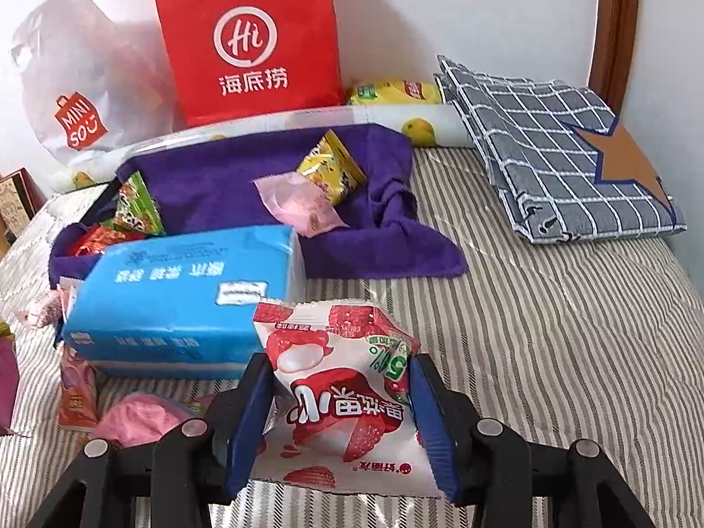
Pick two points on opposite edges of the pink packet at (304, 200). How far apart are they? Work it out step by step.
Real size ≈ 3.9 cm
Edge pixels: (278, 219), (322, 189)
Apparent size = √((322 − 278)² + (219 − 189)²) = 53 px
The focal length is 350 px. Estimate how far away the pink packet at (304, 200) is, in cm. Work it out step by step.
Depth = focal length × real size ÷ apparent size = 350 × 3.9 ÷ 53 = 25.8 cm
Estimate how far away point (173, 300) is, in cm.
17.5
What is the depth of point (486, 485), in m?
0.060
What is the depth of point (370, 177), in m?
0.327
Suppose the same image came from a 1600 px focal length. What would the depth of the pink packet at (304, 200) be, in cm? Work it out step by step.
Depth = focal length × real size ÷ apparent size = 1600 × 3.9 ÷ 53 = 117.7 cm
